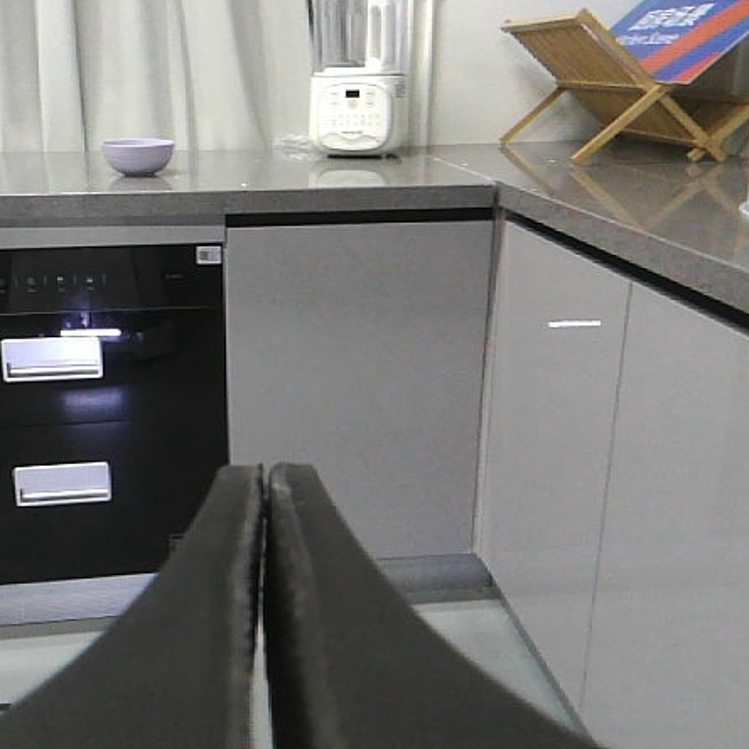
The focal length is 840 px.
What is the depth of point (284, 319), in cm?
143.4
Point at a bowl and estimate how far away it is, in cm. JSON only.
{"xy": [140, 157], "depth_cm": 146.2}
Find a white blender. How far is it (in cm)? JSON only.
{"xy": [360, 66], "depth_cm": 174.3}
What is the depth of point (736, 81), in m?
1.666
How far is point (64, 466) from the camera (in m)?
1.483
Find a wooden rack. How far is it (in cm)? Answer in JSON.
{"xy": [598, 85], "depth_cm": 170.2}
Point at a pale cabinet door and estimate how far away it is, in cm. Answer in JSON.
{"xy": [353, 380], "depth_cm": 148.3}
